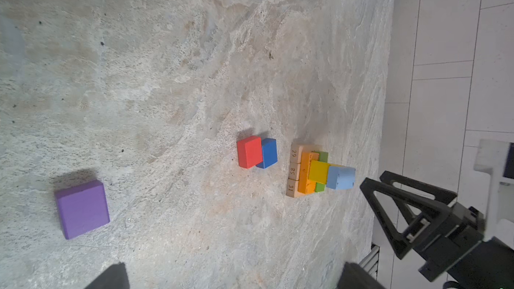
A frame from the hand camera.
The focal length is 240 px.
Quick one: is the gripper right or left of the purple cube @ (x=81, y=201) in the frame?
A. left B. right
=> B
The blue cube @ (x=269, y=153) is where the purple cube @ (x=81, y=201) has to end up. Which way does it move, left or right?
A. right B. left
=> A
To get to the blue cube @ (x=269, y=153), what vertical direction in the photo does the purple cube @ (x=81, y=201) need to move in?
A. down B. up
=> B
The purple cube @ (x=81, y=201) is staying where it is; to get the blue cube @ (x=269, y=153) there, must it go farther from the camera or closer to it?
A. closer B. farther
=> A
